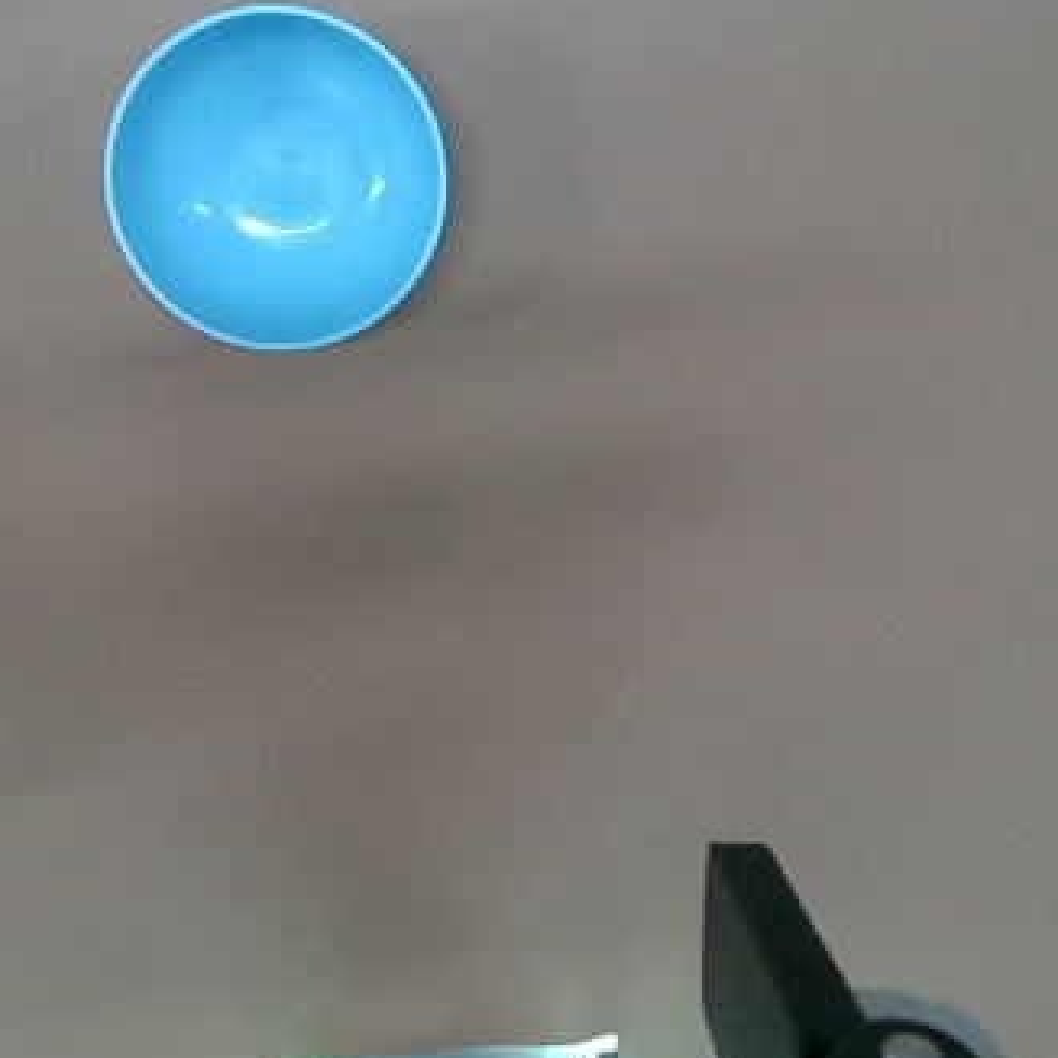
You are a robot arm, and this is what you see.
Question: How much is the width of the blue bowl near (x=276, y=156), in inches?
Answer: I'd estimate 5.3 inches.

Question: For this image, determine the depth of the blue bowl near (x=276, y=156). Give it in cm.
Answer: I'd say 52.4 centimetres.

